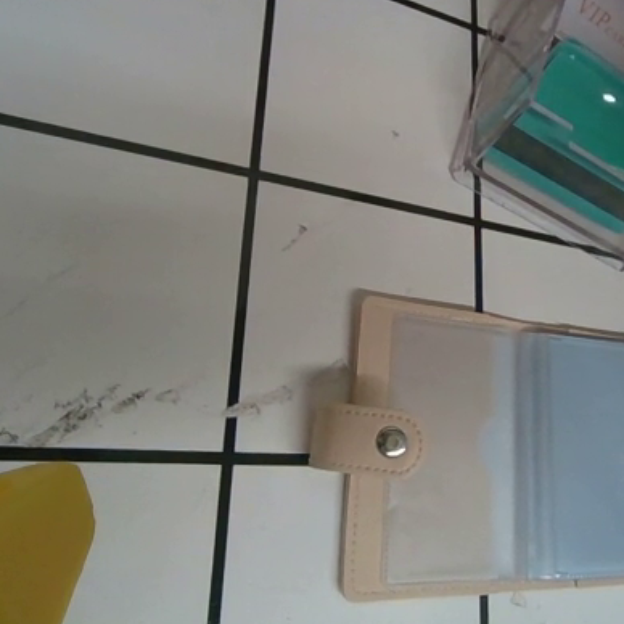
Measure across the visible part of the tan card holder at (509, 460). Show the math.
Real size ≈ 10.2 cm
Edges: (481, 314), (499, 590)
Apparent size = √((499 - 481)² + (590 - 314)²) = 277 px
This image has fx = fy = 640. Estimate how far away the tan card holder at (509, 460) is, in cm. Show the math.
Distance from the camera = focal length × real size / apparent size = 640 × 10.2 / 277 = 23.6 cm
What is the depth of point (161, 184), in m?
0.215
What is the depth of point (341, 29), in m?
0.267
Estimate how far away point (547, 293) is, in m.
0.286
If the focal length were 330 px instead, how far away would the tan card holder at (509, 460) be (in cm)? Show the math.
Distance from the camera = focal length × real size / apparent size = 330 × 10.2 / 277 = 12.2 cm
